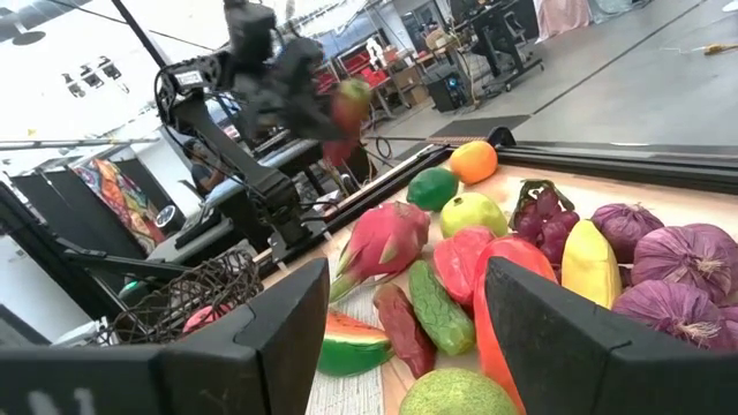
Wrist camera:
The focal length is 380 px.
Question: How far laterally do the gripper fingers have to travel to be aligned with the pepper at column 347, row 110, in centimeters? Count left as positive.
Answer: 4.3

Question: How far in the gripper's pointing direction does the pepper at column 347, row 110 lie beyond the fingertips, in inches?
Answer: 15.8

